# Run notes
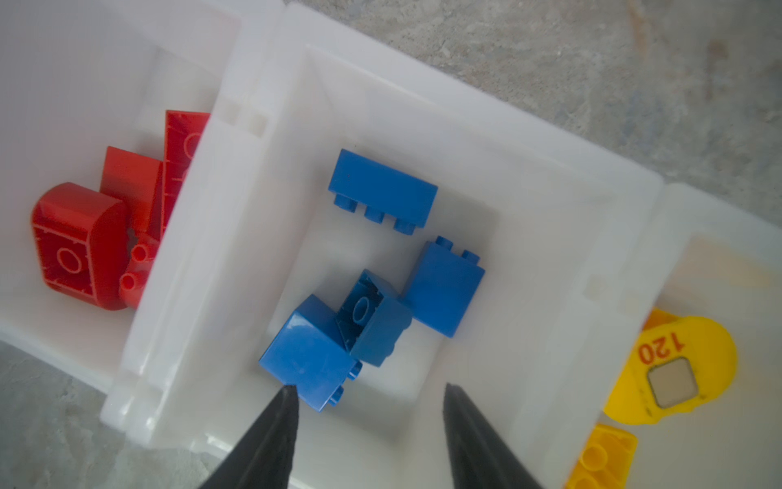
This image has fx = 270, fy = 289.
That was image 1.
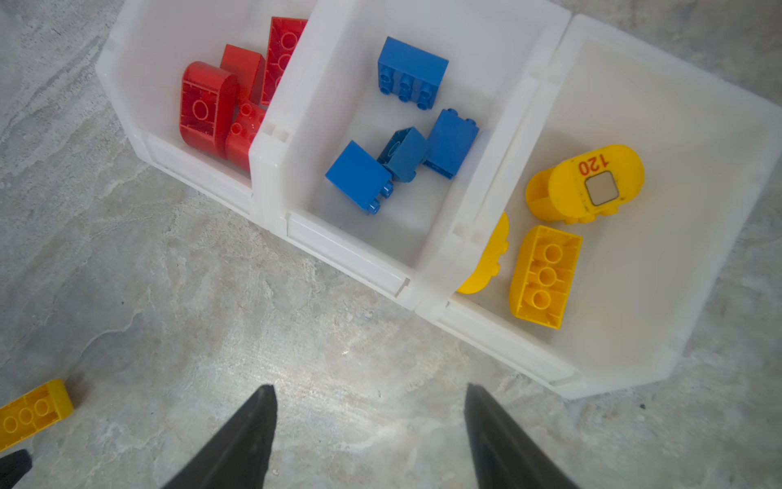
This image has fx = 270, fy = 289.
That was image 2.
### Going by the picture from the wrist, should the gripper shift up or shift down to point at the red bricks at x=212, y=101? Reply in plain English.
To aim directly at the red bricks at x=212, y=101, the end effector must shift, in its own camera frame, up.

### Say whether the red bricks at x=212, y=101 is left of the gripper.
yes

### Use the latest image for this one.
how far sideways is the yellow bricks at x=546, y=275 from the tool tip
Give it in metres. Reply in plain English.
The side offset from the fingertips to the yellow bricks at x=546, y=275 works out to 0.131 meters to the right.

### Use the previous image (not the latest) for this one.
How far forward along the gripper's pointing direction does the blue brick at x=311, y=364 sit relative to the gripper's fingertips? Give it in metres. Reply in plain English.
The forward offset of the blue brick at x=311, y=364 from the gripper's fingertips along the gripper's pointing direction is 0.032 meters.

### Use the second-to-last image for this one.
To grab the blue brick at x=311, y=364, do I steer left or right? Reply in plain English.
Compared with the jaws, the blue brick at x=311, y=364 is off to the left.

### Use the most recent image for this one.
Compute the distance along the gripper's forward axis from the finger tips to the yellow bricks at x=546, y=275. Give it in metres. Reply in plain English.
For the fingertips to be even with the yellow bricks at x=546, y=275, the arm must advance 0.107 meters.

